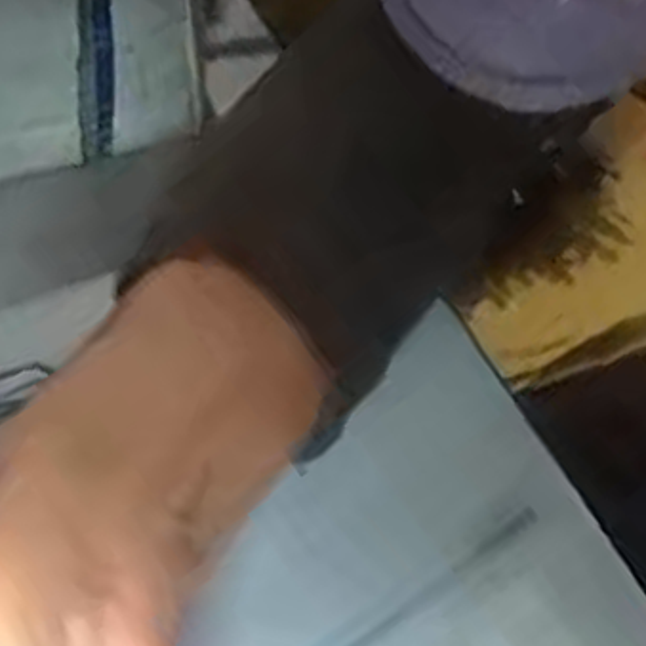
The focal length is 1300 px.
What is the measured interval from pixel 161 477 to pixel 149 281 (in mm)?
55

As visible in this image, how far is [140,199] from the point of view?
0.447 m

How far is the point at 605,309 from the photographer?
0.746 metres

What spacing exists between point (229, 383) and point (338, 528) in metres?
0.078

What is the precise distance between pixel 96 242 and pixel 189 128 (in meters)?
0.064

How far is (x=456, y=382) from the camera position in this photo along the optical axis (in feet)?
1.186

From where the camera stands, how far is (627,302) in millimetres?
746

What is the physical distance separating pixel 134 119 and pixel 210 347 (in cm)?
19.9

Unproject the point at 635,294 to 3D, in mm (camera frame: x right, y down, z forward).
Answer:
(177, -16, 748)

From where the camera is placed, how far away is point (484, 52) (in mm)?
326

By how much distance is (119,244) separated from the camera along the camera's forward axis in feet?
1.402

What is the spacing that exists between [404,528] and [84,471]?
122mm

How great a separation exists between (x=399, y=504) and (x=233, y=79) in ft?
0.757

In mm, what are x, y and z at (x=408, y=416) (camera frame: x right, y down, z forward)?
(24, 26, 360)

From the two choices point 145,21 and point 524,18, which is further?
point 145,21

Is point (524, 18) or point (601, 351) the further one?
point (601, 351)

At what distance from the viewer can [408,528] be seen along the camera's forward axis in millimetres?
339

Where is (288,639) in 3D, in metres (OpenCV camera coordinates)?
(-0.008, 0.077, 0.317)

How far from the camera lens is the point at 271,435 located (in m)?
0.290

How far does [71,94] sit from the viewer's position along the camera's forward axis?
0.447 meters

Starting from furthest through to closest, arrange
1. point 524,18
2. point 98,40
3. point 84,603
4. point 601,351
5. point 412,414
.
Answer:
1. point 601,351
2. point 98,40
3. point 412,414
4. point 524,18
5. point 84,603

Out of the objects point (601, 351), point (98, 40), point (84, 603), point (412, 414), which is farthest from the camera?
point (601, 351)
